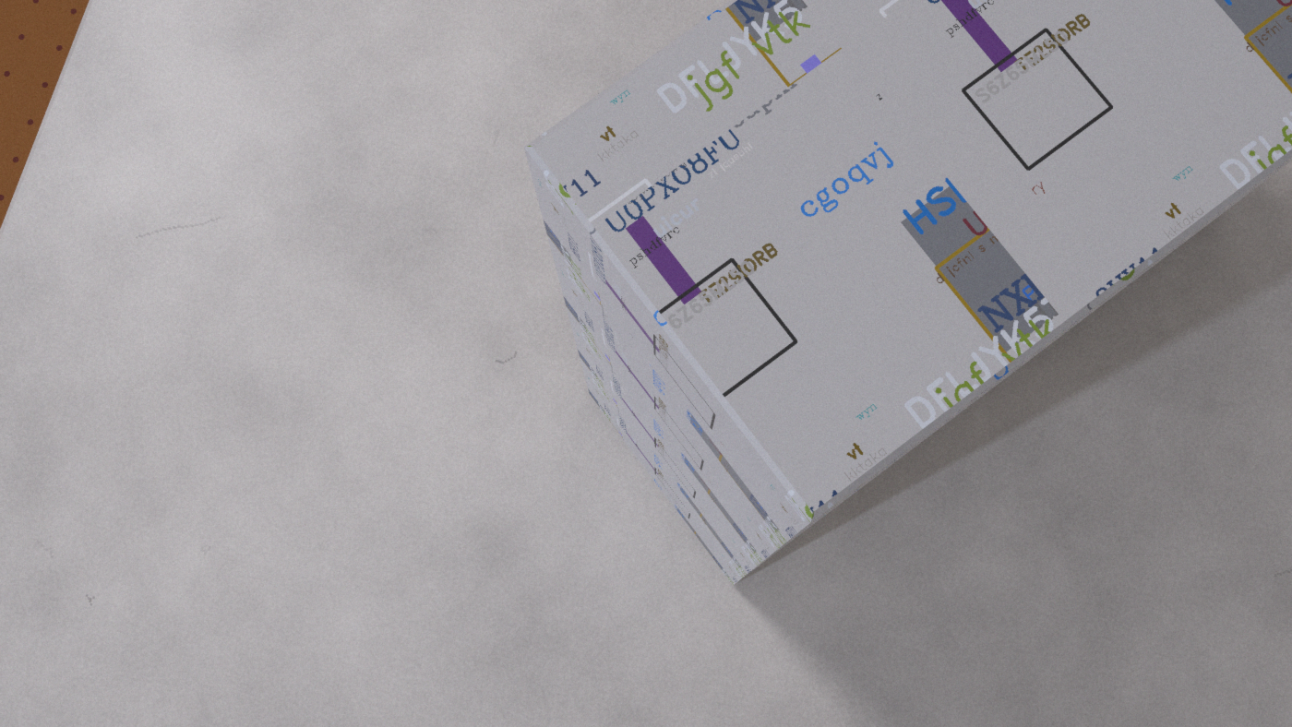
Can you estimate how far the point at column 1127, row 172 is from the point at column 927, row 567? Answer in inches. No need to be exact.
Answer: 8 inches
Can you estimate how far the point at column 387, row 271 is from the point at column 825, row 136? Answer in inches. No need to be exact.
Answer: 9 inches
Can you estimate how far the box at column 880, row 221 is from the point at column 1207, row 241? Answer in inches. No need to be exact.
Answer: 9 inches
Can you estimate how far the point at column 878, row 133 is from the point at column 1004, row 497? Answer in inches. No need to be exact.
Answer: 8 inches
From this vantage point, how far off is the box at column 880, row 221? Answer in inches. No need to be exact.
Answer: 8 inches
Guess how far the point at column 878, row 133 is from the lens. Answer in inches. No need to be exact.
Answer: 8 inches
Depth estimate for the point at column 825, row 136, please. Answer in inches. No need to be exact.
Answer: 8 inches
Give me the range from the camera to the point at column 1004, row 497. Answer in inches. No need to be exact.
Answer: 15 inches
